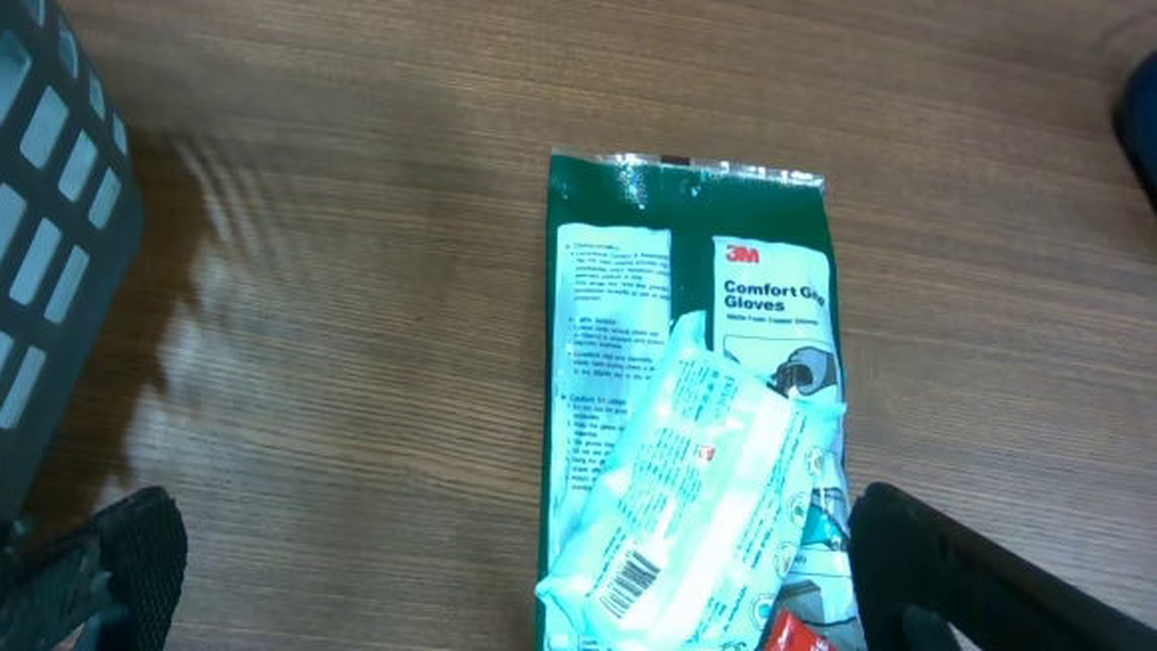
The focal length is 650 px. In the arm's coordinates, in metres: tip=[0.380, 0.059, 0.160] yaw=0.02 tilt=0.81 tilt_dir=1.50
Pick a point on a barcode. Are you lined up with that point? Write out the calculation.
Barcode: at (636, 574)
Spot straight below the gripper: (476, 527)
Gap right in the picture: about 0.055 m
Gap up in the picture: about -0.015 m
Picture right, in the arm's axes = (cos(yaw), sin(yaw)) = (cos(0.02), sin(0.02)) = (1.000, 0.020)
Picture up, in the arm's axes = (-sin(yaw), cos(yaw)) = (-0.020, 1.000)
Move = gap right * picture right + gap up * picture up = 0.055 * (1.000, 0.020) + (-0.015) * (-0.020, 1.000) = (0.055, -0.014) m
Target = tip + move = (0.380, 0.059) + (0.055, -0.014) = (0.435, 0.045) m
Distance to move = sqrt(0.055^2 + (-0.014)^2) = 0.057 m
Lined up (within 0.02 m)? 0.057 >= 0.02, so no
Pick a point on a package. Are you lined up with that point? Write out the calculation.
Package: at (676, 554)
Spot straight below the gripper: (476, 527)
Gap right in the picture: about 0.068 m
Gap up in the picture: about -0.008 m
Picture right, in the arm's axes = (cos(yaw), sin(yaw)) = (cos(0.02), sin(0.02)) = (1.000, 0.020)
Picture up, in the arm's axes = (-sin(yaw), cos(yaw)) = (-0.020, 1.000)
Move = gap right * picture right + gap up * picture up = 0.068 * (1.000, 0.020) + (-0.008) * (-0.020, 1.000) = (0.068, -0.007) m
Target = tip + move = (0.380, 0.059) + (0.068, -0.007) = (0.448, 0.052) m
Distance to move = sqrt(0.068^2 + (-0.007)^2) = 0.068 m
Lined up (within 0.02 m)? 0.068 >= 0.02, so no
